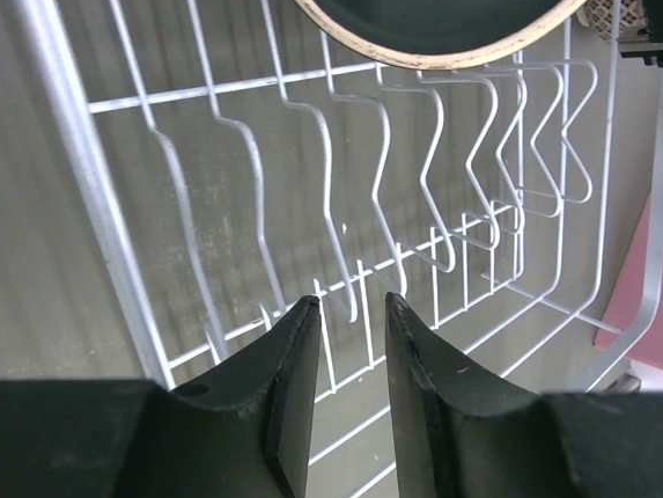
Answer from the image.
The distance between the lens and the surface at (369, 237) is 283 millimetres.
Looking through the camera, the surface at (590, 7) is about 362 millimetres away.
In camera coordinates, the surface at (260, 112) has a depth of 222 millimetres.
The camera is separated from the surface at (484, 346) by 391 millimetres.
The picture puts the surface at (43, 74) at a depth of 169 millimetres.
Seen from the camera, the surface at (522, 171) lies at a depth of 367 millimetres.
